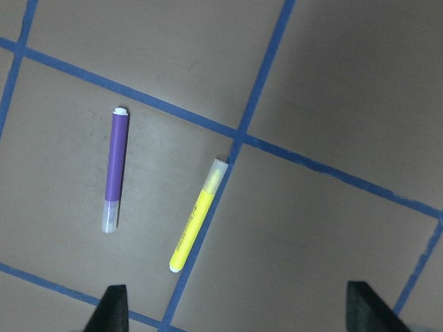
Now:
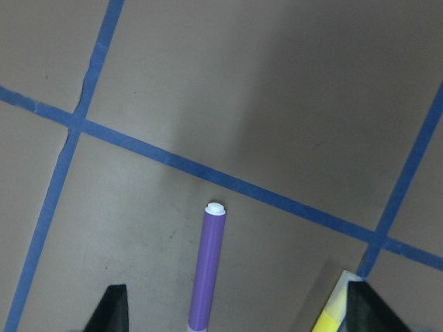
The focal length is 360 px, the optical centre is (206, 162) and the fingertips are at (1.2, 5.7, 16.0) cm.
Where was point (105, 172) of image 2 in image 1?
[41, 86]
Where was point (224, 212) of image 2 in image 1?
[127, 114]
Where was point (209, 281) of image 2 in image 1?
[117, 165]
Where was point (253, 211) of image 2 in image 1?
[149, 114]
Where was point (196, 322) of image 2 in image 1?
[109, 194]
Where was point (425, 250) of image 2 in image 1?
[274, 144]
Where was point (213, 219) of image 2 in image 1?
[118, 117]
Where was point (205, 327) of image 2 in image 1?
[117, 199]
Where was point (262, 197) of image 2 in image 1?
[155, 104]
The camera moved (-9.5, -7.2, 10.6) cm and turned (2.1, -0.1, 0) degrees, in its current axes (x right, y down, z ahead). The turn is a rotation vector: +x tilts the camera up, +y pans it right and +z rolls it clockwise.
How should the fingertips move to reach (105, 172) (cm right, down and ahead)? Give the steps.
In image 1: (41, 86)
Lens distortion: small
Corrected for the turn = (41, 86) rotated by (-2.1, 0.1, 0) degrees = (43, 100)
Shift in y = 100 - 172 = -72 px
Pixels from centre = 100 - 162 = -62 px
Depth = (focal length · move down - pixels from centre · move ahead) / shift = (360 · (-7.2) - (-62) · 10.6) / (-72) = (-2592 - (-657.2)) / (-72) = -1934.8 / (-72) = 26.9 cm
Right of the camera = (x - centre x) · depth / focal length = (105 - 206) · 26.9 / 360 = -7.5 cm
Down from the camera = (y - centre y) · depth / focal length = (172 - 162) · 26.9 / 360 = 0.7 cm
From the fingertips = (right, down, depth) - fingertips = (-7.5, 0.7, 26.9) - (1.2, 5.7, 16.0) = (-8.7, -5.0, 10.9) cm
Between the fingers? no
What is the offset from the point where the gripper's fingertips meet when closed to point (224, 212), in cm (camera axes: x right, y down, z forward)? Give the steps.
In image 1: (127, 114)
Lens distortion: small
Corrected for the turn = (127, 114) rotated by (-2.1, 0.1, 0) degrees = (128, 127)
Shift in x = 128 - 224 = -96 px
Pixels from centre = 128 - 206 = -78 px
Depth = (focal length · move right - pixels from centre · move ahead) / shift = (360 · (-9.5) - (-78) · 10.6) / (-96) = (-3420 - (-826.8)) / (-96) = -2593.2 / (-96) = 27.0 cm
Right of the camera = (x - centre x) · depth / focal length = (224 - 206) · 27.0 / 360 = 1.4 cm
Down from the camera = (y - centre y) · depth / focal length = (212 - 162) · 27.0 / 360 = 3.8 cm
From the fingertips = (right, down, depth) - fingertips = (1.4, 3.8, 27.0) - (1.2, 5.7, 16.0) = (0.2, -1.9, 11.0) cm
Between the fingers? no
